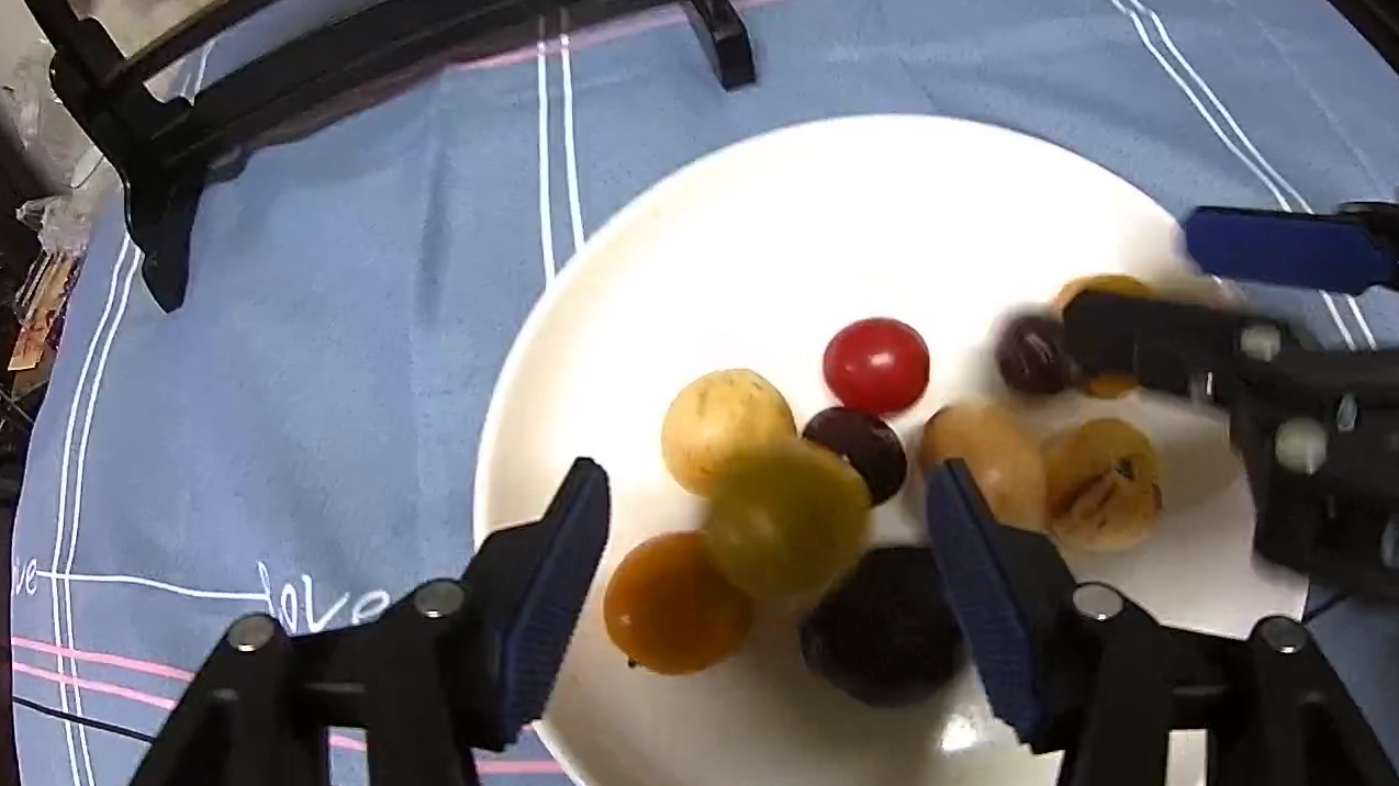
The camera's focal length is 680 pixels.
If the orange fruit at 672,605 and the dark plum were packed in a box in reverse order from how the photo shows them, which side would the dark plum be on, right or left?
left

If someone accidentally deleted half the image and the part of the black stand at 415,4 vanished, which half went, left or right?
left

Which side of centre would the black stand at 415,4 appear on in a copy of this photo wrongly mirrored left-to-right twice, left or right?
left

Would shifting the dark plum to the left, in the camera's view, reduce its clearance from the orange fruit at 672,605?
yes

